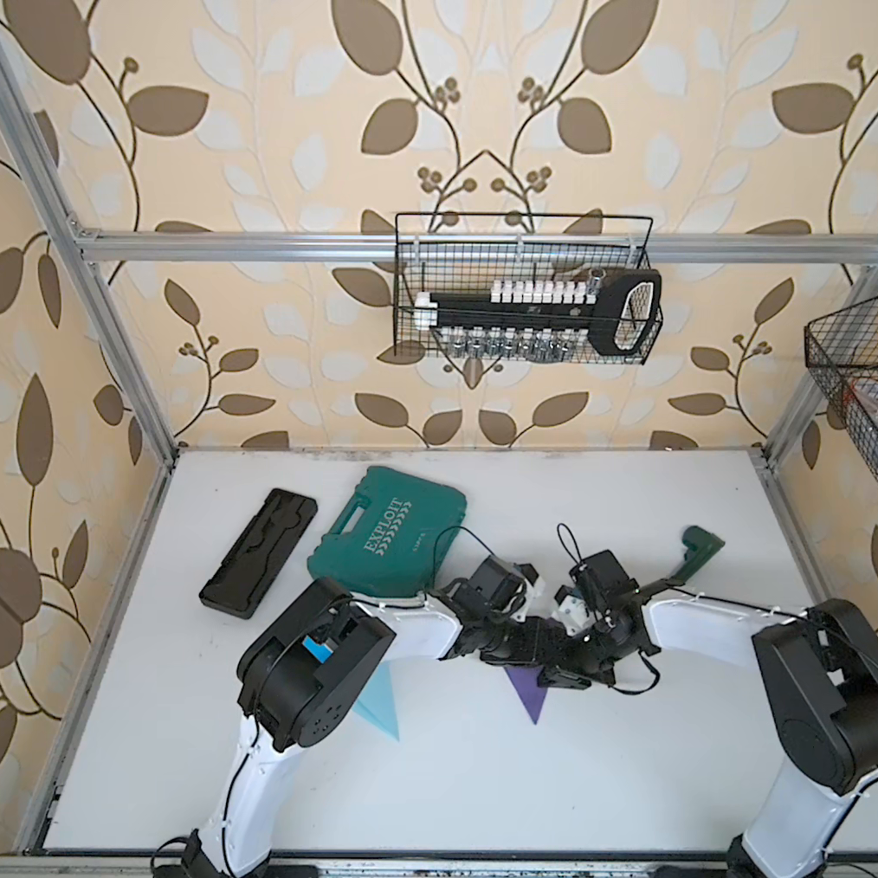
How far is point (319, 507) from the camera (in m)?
1.143
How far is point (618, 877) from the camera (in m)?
0.773
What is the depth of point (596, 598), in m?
0.790
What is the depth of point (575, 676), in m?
0.838
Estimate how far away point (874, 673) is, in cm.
50.3
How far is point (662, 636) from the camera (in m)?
0.680
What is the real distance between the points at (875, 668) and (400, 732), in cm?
57.8
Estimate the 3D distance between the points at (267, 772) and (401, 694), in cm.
36.6
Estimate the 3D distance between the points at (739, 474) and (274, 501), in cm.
86.5
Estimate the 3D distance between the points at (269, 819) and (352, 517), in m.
0.567
